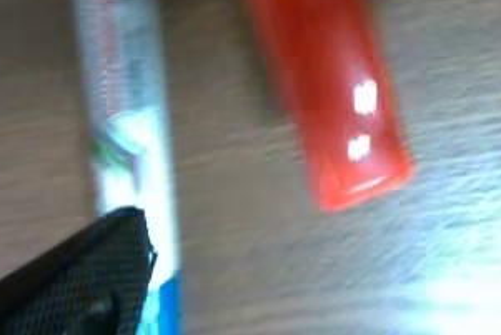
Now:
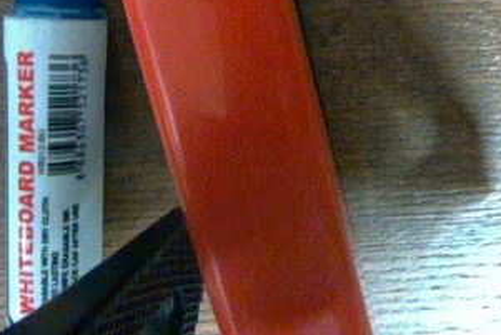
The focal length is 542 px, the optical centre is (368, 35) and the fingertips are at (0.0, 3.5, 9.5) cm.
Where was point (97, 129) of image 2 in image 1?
out of view
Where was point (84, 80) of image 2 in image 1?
out of view
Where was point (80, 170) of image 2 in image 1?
out of view
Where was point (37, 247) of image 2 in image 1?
[121, 57]
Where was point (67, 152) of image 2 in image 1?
out of view
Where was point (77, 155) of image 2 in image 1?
out of view
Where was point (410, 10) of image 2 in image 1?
out of view
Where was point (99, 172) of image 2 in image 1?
out of view
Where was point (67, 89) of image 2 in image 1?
out of view
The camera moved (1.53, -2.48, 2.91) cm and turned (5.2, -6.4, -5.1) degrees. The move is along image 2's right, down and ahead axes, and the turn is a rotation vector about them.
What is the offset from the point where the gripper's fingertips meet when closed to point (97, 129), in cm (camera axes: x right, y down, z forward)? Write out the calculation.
Match in image 1: out of view, so can't triangulate
Depth ≈ 9.8 cm
Right of the camera = (x - centre x) · depth / focal length = (97 - 368) · 9.8 / 542 = -4.9 cm
Down from the camera = (y - centre y) · depth / focal length = (129 - 35) · 9.8 / 542 = 1.7 cm
From the fingertips = (right, down, depth) - fingertips = (-4.9, 1.7, 9.8) - (0.0, 3.5, 9.5) = (-4.9, -1.8, 0.3) cm
Between the fingers? maybe
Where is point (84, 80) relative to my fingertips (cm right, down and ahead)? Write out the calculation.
Match in image 1: out of view, so can't triangulate
Depth ≈ 9.3 cm
Right of the camera = (x - centre x) · depth / focal length = (84 - 368) · 9.3 / 542 = -4.9 cm
Down from the camera = (y - centre y) · depth / focal length = (80 - 35) · 9.3 / 542 = 0.8 cm
From the fingertips = (right, down, depth) - fingertips = (-4.9, 0.8, 9.3) - (0.0, 3.5, 9.5) = (-4.9, -2.7, -0.2) cm
Between the fingers? no
